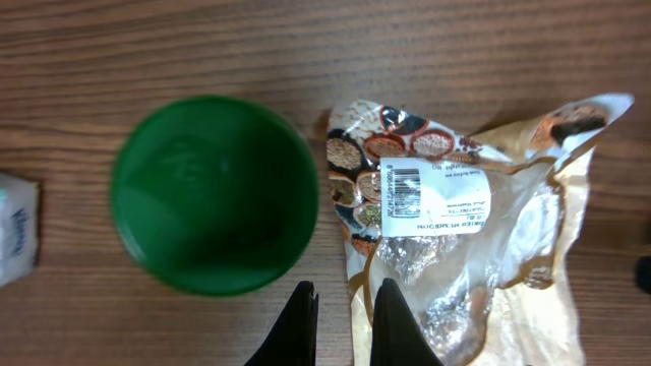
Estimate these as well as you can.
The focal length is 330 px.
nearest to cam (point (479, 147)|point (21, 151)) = point (479, 147)
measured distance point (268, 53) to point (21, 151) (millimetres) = 144
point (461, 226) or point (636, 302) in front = point (461, 226)
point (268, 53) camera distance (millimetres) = 176
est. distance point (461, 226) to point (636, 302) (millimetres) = 162
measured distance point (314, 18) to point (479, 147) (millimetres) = 107
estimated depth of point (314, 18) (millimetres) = 175
